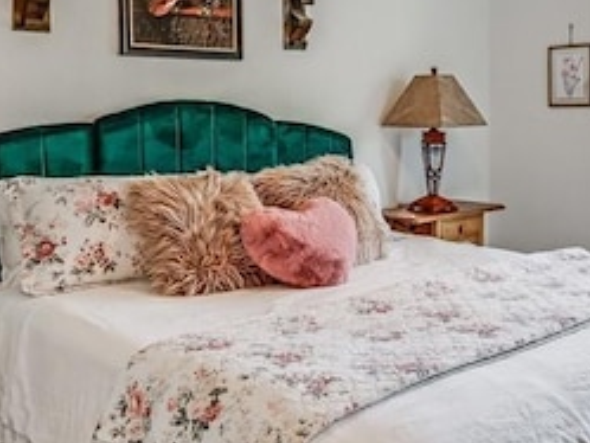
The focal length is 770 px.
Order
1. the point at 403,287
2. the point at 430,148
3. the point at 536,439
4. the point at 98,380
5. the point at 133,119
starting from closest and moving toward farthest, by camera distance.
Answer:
the point at 536,439 → the point at 98,380 → the point at 403,287 → the point at 133,119 → the point at 430,148

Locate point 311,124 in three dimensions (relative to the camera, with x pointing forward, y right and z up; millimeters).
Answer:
(3955, 89, 514)

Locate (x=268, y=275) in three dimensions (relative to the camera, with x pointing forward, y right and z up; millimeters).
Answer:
(2685, -85, -174)

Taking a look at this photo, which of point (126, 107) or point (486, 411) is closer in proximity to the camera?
point (486, 411)

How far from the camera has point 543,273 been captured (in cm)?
263

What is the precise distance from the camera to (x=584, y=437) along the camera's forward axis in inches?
66.3

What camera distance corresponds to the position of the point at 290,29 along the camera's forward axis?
12.4ft

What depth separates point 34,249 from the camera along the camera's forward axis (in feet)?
8.62

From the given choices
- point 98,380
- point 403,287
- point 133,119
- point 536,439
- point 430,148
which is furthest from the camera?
point 430,148

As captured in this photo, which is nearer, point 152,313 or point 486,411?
point 486,411

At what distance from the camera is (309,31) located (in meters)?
3.88

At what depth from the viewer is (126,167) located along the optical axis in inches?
128

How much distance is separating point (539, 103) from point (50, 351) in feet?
11.0

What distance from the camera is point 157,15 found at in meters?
3.31

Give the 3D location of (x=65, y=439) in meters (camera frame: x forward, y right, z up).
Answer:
(2.27, -0.63, -0.59)

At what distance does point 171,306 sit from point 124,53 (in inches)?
52.8

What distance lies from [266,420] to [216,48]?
2.27m

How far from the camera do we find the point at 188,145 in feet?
11.2

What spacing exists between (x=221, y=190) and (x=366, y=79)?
1705 millimetres

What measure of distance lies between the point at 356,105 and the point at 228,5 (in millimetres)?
999

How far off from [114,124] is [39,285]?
87cm

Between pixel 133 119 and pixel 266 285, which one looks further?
pixel 133 119

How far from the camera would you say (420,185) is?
15.0 feet
